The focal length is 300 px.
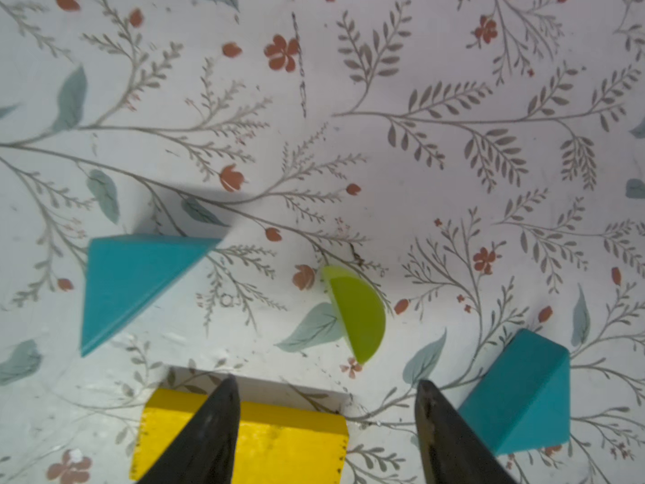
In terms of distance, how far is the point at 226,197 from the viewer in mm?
143

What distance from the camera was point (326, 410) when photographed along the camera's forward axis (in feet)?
0.512

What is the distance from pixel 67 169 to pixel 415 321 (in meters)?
0.176

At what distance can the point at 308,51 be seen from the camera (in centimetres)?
14.3

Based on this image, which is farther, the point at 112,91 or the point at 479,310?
the point at 479,310

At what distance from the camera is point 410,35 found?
0.489ft

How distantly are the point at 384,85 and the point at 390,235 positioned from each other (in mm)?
71

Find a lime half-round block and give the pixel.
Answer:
(358, 310)

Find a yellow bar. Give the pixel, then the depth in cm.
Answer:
(286, 450), 13.9 cm

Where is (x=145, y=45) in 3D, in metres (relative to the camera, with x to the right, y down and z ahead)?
(-0.080, -0.083, 0.133)

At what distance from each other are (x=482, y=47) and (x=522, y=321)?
0.461 feet

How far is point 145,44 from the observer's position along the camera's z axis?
0.438 feet

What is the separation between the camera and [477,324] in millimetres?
165

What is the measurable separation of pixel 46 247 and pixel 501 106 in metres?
0.230

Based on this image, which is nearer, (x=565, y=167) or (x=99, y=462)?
(x=99, y=462)

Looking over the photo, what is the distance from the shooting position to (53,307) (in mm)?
137

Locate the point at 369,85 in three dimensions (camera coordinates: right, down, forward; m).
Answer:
(0.023, -0.073, 0.148)

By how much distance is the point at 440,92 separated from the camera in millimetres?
153
